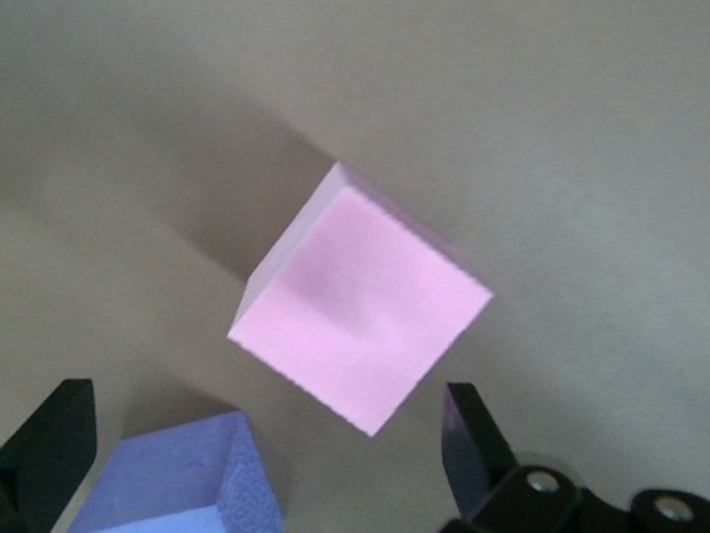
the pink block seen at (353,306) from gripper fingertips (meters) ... 0.04
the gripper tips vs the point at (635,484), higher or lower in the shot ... higher
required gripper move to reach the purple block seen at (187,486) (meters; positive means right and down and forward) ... (-0.03, 0.05, 0.05)
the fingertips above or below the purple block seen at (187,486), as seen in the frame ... above
